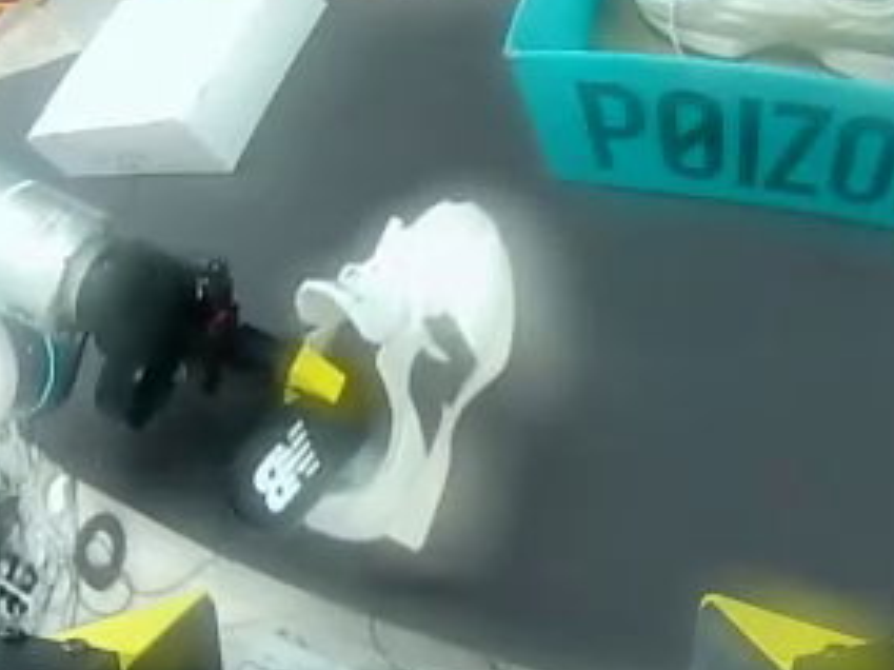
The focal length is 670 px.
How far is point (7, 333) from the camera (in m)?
0.408
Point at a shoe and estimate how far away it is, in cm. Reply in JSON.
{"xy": [813, 1], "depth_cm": 45.9}
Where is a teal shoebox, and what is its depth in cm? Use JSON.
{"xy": [750, 134], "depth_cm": 43.4}
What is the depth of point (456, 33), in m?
0.695
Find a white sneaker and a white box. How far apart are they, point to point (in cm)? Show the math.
White sneaker: at (428, 301), depth: about 47.9 cm
White box: at (175, 86), depth: about 67.3 cm
Offset in the image plane: about 41.4 cm
Depth offset = 67.3 - 47.9 = 19.4 cm
Distance = sqrt(offset in the image plane^2 + depth offset^2) = sqrt(41.4^2 + 19.4^2) = 45.7 cm
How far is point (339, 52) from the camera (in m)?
0.747
